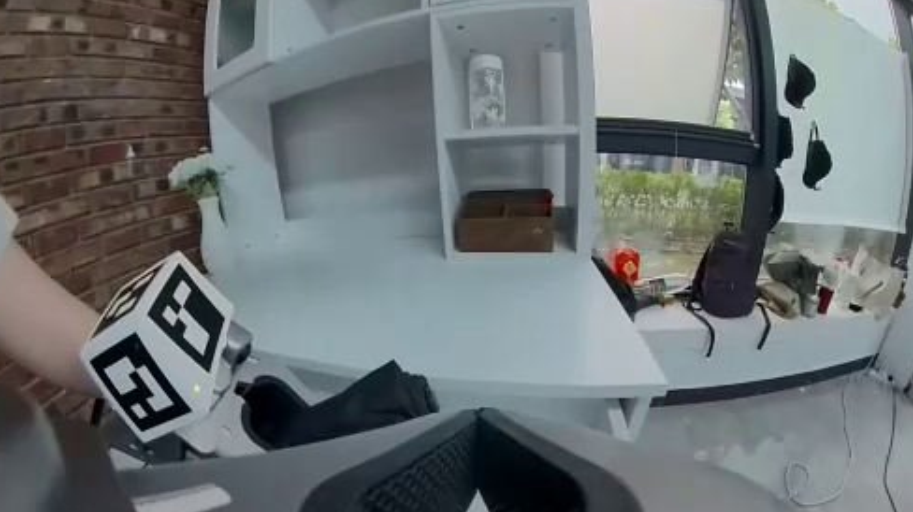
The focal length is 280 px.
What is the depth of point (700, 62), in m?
0.898
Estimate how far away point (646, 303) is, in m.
1.081
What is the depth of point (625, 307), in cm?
104.7
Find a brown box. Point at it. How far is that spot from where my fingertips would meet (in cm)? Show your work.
Where the fingertips would meet: pixel (464, 406), depth ≈ 10.7 cm
Brown box: pixel (504, 221), depth ≈ 54.4 cm
Forward = object depth − fingertip depth = 54.4 − 10.7 = 43.7 cm
Right of the fingertips ≈ 5.0 cm
Down from the fingertips ≈ -15.5 cm
Straight-line distance = √(forward² + right² + down²) = √(43.7² + 5.0² + (-15.5)²) = 46.6 cm
